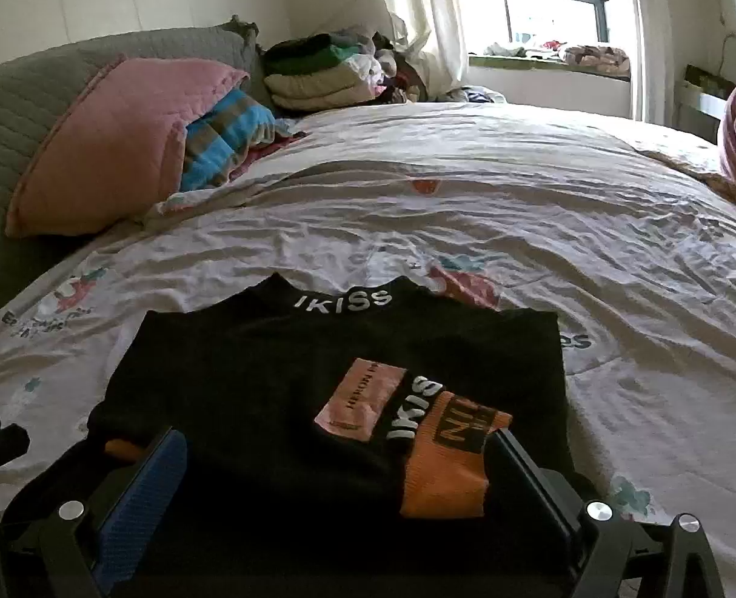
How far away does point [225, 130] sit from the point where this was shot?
Approximately 76 cm.
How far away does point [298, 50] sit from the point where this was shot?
Approximately 148 cm.
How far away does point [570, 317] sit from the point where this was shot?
Approximately 31 cm.
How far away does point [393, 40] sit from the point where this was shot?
Approximately 211 cm.
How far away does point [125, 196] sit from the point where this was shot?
Approximately 60 cm.
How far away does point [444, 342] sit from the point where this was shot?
Approximately 29 cm.
